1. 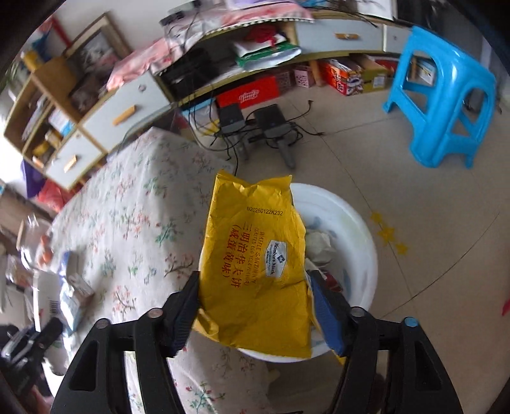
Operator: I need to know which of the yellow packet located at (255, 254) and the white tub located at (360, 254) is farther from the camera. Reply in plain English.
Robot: I'd go with the white tub.
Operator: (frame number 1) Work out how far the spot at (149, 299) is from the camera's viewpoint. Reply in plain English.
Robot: Roughly 19.5 cm.
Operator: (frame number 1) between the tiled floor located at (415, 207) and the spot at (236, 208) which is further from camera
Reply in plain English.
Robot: The tiled floor located at (415, 207) is the farther one.
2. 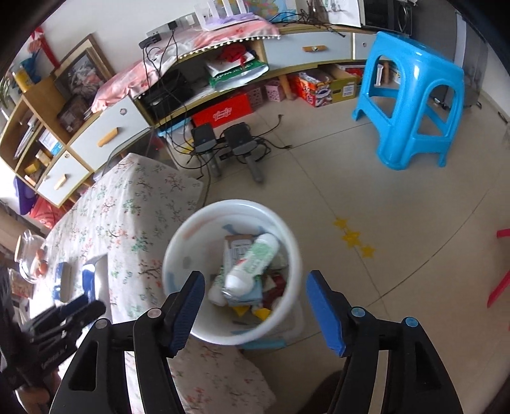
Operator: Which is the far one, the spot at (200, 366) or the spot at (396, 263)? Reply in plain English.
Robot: The spot at (396, 263) is farther.
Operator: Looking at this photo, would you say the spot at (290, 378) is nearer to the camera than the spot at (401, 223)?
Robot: Yep
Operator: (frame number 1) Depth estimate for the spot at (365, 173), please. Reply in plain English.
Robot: Depth: 53.5 cm.
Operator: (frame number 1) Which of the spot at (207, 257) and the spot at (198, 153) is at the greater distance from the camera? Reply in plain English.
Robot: The spot at (198, 153), by depth.
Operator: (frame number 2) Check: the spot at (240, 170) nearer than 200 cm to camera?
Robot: Yep
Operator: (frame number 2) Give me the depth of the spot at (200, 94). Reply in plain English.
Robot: I'd estimate 67.3 cm.
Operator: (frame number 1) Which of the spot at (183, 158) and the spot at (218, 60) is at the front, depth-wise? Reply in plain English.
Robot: Going with the spot at (183, 158).
